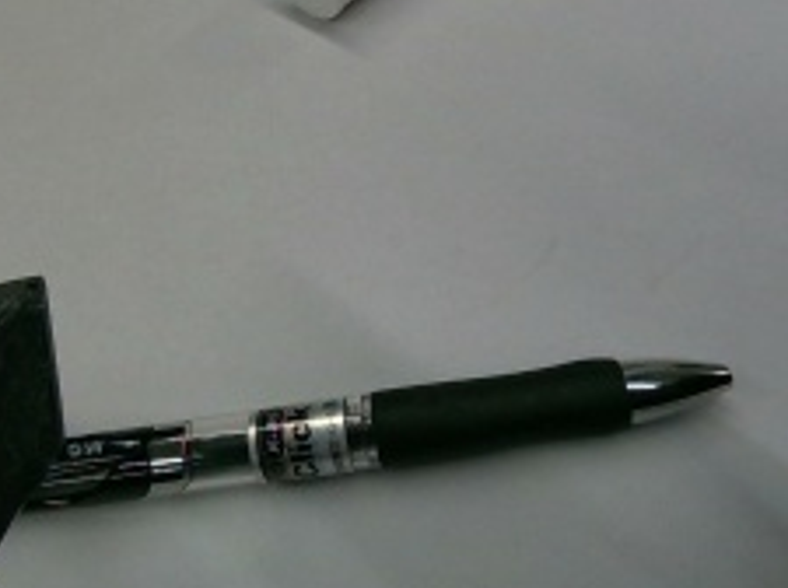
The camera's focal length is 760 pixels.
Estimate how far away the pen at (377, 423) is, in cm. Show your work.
Actual size ≈ 1.1 cm
Endpoints: (373, 395), (384, 467)
Size in the image = √((384 - 373)² + (467 - 395)²) = 73 px
Distance = focal length × actual size / size in the image = 760 × 1.1 / 73 = 11.5 cm
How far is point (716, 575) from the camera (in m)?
0.106
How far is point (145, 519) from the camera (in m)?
0.125
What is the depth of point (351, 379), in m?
0.132
